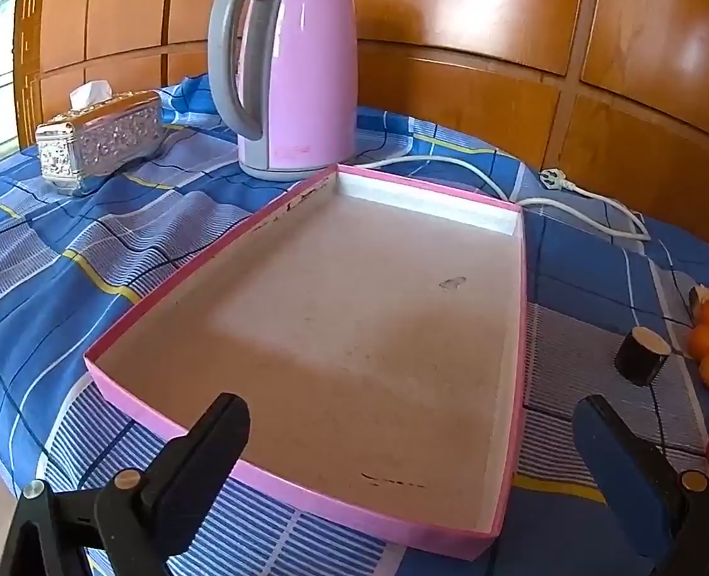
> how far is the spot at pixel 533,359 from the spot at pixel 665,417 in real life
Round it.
10 centimetres
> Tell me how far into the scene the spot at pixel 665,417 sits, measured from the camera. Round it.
17 centimetres
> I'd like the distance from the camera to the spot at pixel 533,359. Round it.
22 centimetres
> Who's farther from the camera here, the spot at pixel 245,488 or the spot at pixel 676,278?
the spot at pixel 676,278
